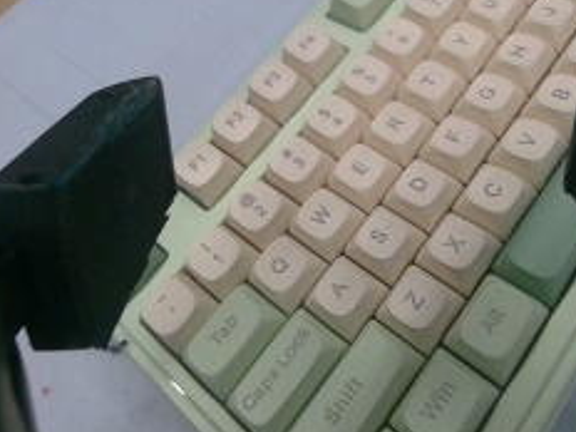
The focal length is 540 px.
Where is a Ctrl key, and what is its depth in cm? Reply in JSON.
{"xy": [286, 373], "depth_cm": 13.9}
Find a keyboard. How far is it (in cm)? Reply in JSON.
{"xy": [381, 299], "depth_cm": 14.8}
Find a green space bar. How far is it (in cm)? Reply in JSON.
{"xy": [549, 244], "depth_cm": 13.9}
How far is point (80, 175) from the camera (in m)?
0.073
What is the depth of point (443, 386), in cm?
12.8
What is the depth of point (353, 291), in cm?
14.6
